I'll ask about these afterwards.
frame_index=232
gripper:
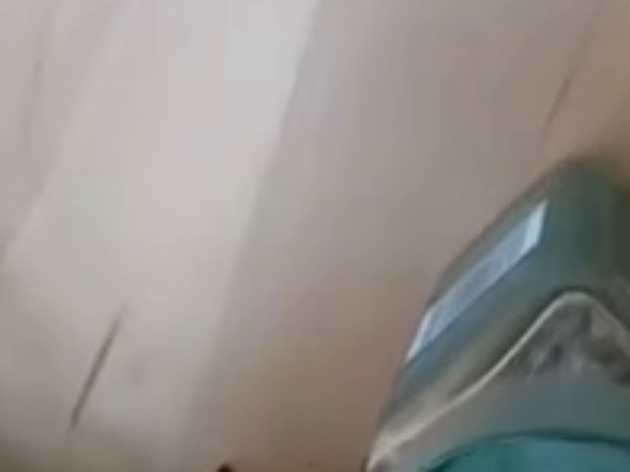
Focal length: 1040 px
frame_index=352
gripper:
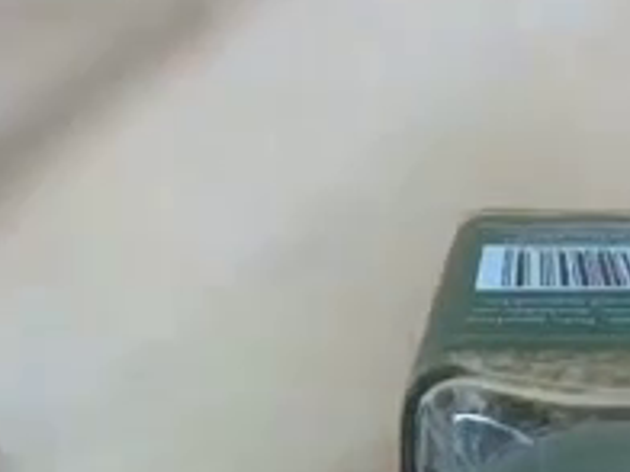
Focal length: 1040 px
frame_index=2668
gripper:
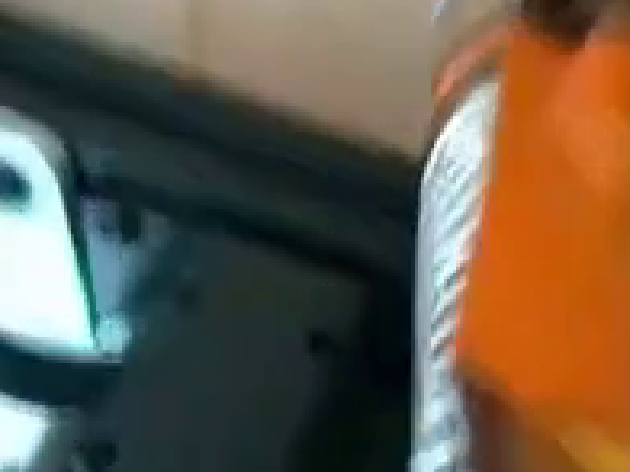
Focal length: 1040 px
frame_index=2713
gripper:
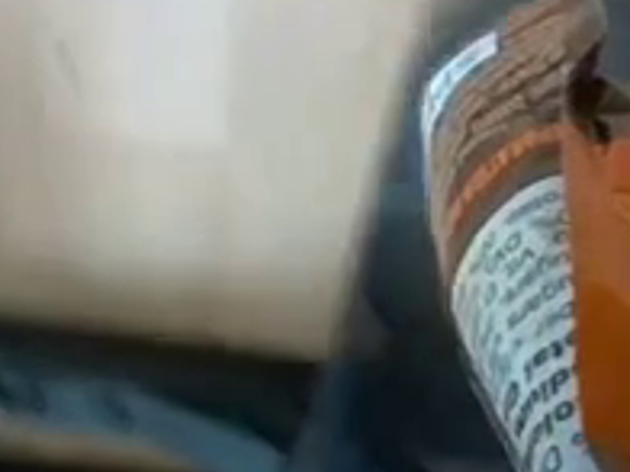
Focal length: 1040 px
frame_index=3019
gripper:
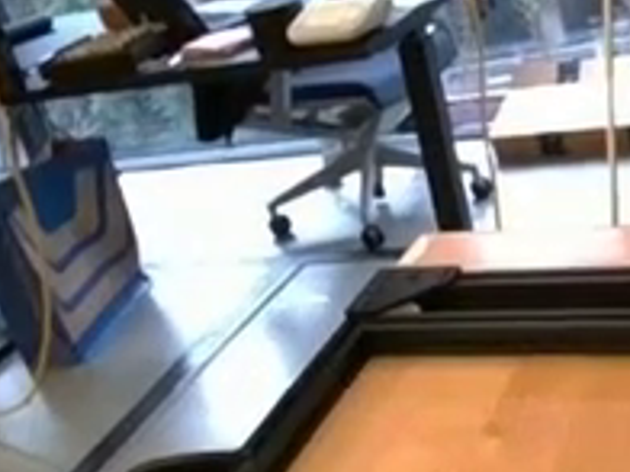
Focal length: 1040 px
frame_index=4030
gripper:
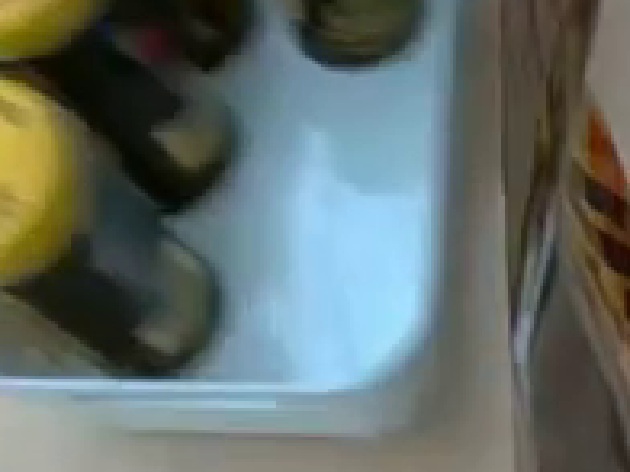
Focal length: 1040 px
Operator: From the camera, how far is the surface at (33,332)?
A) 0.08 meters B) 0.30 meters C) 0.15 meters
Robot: B)
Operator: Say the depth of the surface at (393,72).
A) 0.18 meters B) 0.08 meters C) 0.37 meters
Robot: C)
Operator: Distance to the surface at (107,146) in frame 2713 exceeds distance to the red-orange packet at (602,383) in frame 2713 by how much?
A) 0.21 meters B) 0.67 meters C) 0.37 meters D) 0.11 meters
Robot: A)
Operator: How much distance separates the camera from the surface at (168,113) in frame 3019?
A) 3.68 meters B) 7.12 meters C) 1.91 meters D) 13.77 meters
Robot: A)
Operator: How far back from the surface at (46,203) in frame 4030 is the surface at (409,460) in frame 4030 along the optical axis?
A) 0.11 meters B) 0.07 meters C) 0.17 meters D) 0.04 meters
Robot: B)
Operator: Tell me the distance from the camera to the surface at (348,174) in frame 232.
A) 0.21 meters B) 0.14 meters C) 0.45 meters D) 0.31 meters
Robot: A)
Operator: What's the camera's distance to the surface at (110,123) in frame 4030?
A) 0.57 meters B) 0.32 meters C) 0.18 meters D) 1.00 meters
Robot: B)
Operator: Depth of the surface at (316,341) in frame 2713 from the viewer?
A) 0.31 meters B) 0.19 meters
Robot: A)
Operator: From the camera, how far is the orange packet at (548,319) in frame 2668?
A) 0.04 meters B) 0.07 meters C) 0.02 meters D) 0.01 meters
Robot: B)
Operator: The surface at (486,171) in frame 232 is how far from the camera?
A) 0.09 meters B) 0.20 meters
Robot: B)
